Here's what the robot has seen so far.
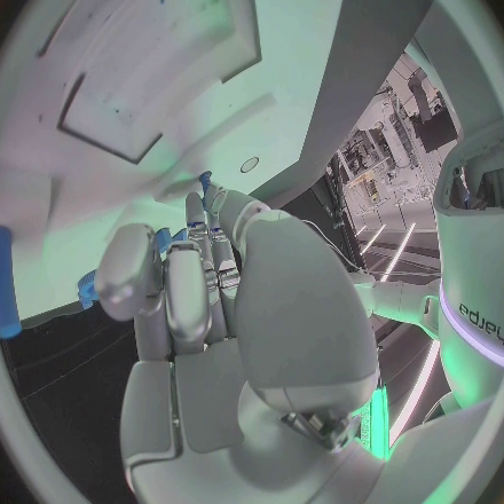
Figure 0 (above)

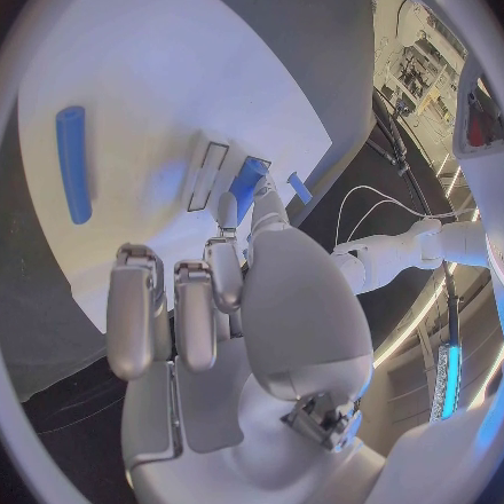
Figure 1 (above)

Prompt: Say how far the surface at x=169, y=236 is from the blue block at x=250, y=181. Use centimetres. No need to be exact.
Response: 10 cm

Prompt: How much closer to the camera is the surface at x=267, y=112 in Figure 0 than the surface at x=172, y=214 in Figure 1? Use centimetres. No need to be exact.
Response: 3 cm

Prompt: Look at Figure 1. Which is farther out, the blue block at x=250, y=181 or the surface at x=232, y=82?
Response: the blue block at x=250, y=181

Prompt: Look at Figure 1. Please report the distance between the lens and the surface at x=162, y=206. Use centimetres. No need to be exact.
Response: 11 cm

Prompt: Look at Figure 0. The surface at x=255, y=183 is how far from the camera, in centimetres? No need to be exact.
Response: 23 cm

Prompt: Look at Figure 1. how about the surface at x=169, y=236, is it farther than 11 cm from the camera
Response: yes

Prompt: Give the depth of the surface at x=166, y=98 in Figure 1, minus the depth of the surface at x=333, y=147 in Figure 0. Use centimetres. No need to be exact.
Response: -22 cm

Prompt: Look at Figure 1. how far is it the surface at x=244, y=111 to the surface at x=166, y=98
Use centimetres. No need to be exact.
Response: 6 cm

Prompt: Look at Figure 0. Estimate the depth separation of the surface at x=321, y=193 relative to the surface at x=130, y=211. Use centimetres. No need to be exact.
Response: 57 cm

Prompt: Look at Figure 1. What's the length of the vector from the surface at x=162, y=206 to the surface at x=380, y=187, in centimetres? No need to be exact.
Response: 77 cm

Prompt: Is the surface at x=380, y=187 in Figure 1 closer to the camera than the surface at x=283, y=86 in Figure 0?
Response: no

